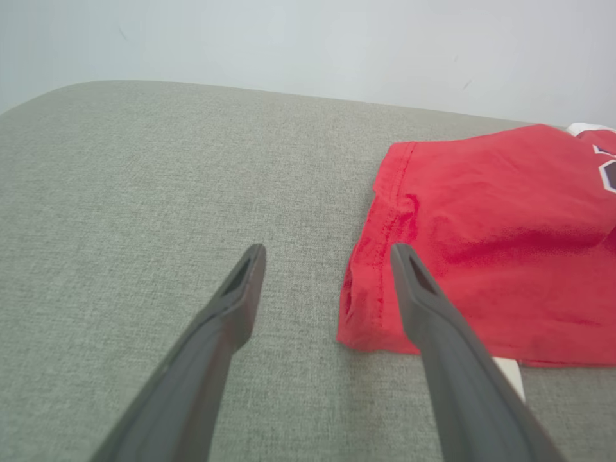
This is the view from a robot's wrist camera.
<question>For pixel (x=296, y=346) and pixel (x=128, y=169), which is farther from the camera?
A. pixel (x=128, y=169)
B. pixel (x=296, y=346)</question>
<answer>A.</answer>
<question>hey which is further back, pixel (x=186, y=88) or pixel (x=582, y=280)
A. pixel (x=186, y=88)
B. pixel (x=582, y=280)</question>
<answer>A.</answer>
<question>Which is further off, pixel (x=86, y=224) or pixel (x=110, y=318)?
A. pixel (x=110, y=318)
B. pixel (x=86, y=224)</question>
<answer>B.</answer>
<question>I need the actual distance from pixel (x=86, y=224) to pixel (x=186, y=88), not the on-screen one.
A. 49.6 centimeters
B. 25.0 centimeters</question>
<answer>B.</answer>
<question>Checking: how far is pixel (x=54, y=116) from my camera right now?
A. 30.0 centimeters
B. 136.2 centimeters
C. 14.1 centimeters
D. 63.9 centimeters</question>
<answer>A.</answer>
<question>How much distance lies between pixel (x=582, y=280) and pixel (x=128, y=169), point to point?
A. 21.0 centimeters
B. 31.2 centimeters</question>
<answer>B.</answer>
